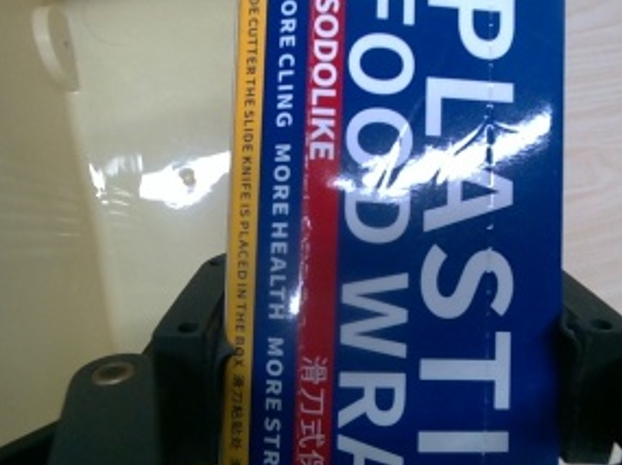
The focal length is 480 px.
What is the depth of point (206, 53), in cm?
33.2
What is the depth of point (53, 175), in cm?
28.5
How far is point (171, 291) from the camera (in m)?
0.335
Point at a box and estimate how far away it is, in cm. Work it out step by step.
Location: (396, 239)
Endpoints: (230, 249), (559, 255)
Span in pixels = sqrt((559 - 230)^2 + (255 - 249)^2) = 329 px
Actual span ≈ 5.4 cm
Distance from the camera = focal length * actual span / span in pixels = 480 * 5.4 / 329 = 7.9 cm
